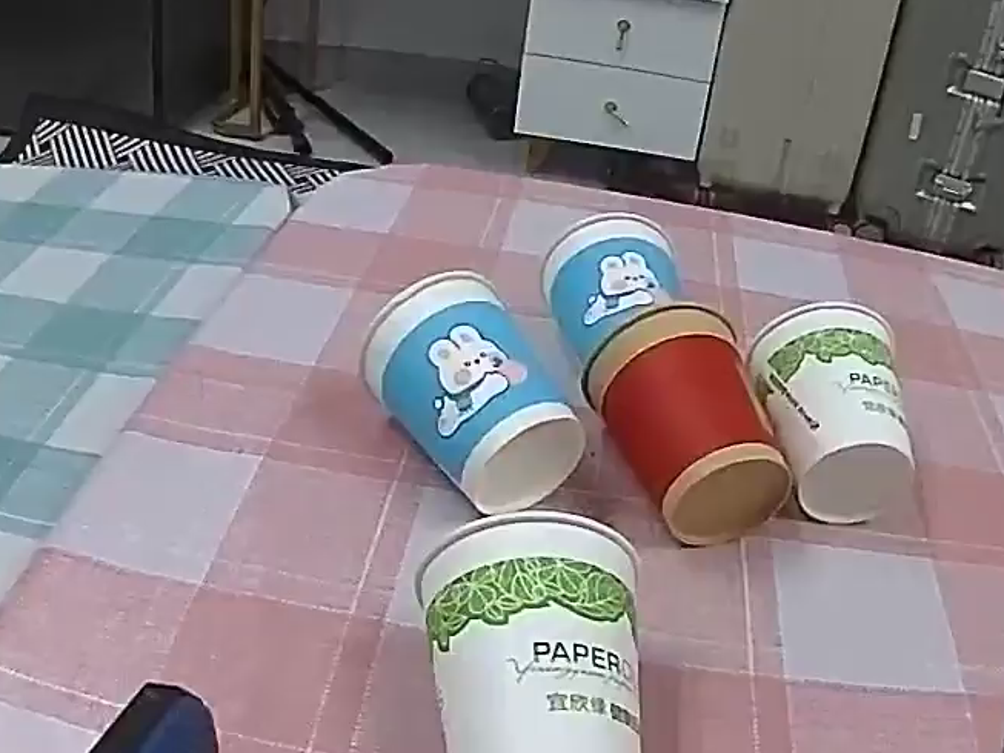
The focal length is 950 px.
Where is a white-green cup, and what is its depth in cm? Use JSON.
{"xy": [525, 597], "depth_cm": 27.6}
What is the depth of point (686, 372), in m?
0.392
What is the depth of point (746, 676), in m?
0.345
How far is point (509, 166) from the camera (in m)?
1.897
